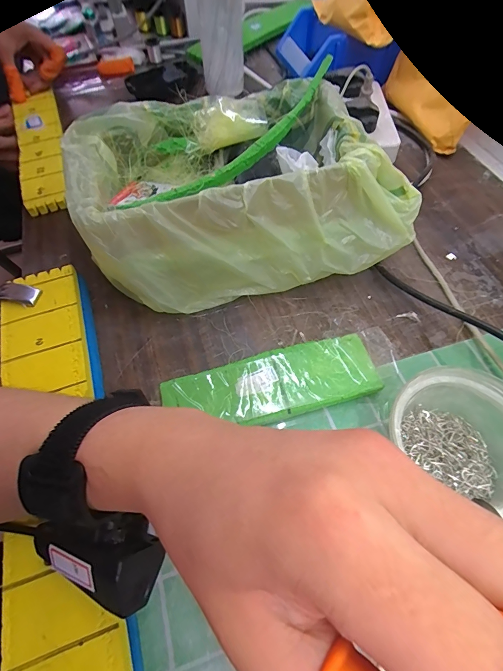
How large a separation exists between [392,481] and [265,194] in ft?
0.793

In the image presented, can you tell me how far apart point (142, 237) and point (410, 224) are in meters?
0.226

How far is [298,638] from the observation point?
0.292ft

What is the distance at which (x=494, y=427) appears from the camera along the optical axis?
9.73 inches

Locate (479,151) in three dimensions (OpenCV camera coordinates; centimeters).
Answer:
(30.4, -24.6, 44.9)

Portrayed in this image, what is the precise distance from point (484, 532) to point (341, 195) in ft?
0.906

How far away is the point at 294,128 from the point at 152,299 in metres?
0.227

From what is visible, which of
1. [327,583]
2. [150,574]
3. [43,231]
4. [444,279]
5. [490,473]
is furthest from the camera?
[43,231]

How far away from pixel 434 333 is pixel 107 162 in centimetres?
33.8

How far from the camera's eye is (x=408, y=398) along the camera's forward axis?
0.787 ft

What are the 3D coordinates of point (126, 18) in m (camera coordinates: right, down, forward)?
(-0.197, -0.499, 0.530)

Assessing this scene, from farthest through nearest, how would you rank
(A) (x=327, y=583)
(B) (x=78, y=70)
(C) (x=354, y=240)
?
1. (B) (x=78, y=70)
2. (C) (x=354, y=240)
3. (A) (x=327, y=583)

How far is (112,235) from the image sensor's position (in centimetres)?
25.6

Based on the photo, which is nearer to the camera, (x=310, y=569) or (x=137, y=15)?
(x=310, y=569)

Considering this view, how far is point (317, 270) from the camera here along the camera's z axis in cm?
31.2

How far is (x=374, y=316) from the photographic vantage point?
32.8cm

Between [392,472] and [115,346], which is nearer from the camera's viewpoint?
[392,472]

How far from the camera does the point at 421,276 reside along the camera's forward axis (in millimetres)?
353

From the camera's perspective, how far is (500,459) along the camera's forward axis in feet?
0.786

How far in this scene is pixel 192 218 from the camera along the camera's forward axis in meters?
0.271

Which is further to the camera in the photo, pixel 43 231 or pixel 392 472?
pixel 43 231

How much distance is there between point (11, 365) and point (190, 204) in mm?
198

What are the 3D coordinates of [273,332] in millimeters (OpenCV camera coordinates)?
(21, -3, 318)
